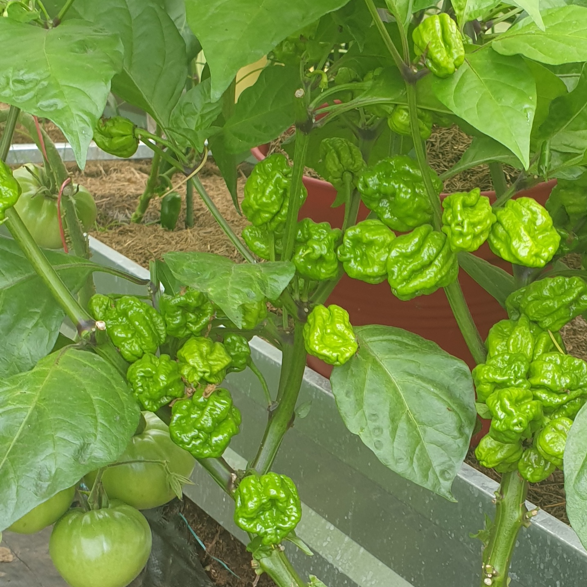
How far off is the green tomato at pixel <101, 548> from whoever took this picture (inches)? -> 38.9 inches
